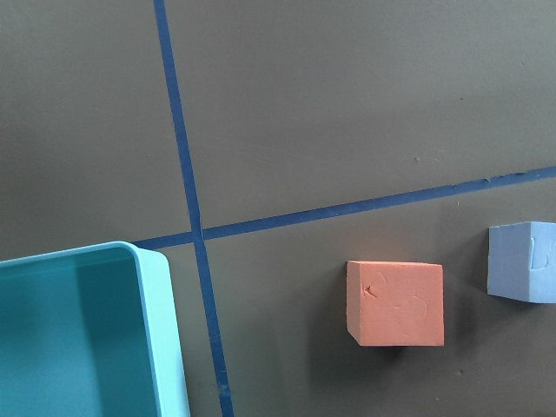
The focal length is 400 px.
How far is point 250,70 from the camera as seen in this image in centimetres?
37.1

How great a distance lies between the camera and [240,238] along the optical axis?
36.0 cm

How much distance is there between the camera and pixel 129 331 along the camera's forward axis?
349 mm

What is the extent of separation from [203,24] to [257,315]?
27.0 centimetres

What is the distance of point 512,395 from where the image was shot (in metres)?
0.35

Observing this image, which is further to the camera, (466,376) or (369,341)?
(466,376)

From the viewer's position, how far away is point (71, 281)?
0.35 meters

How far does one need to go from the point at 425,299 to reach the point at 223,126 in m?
0.22

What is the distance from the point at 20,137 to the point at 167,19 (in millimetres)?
171

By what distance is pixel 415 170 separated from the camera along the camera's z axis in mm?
368

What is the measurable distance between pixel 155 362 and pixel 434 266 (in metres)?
0.21

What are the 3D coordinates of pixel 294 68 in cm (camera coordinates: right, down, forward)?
(1.4, -13.1, 37.2)

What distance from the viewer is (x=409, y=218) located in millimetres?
364

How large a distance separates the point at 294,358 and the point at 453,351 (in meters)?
0.14

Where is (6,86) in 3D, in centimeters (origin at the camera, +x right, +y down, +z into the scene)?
(-24.7, -11.3, 36.5)

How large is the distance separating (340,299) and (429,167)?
144mm

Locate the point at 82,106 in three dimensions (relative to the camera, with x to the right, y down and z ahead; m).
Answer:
(-0.177, -0.095, 0.365)

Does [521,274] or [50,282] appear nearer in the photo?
[521,274]

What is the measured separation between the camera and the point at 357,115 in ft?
1.22

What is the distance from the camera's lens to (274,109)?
1.211ft
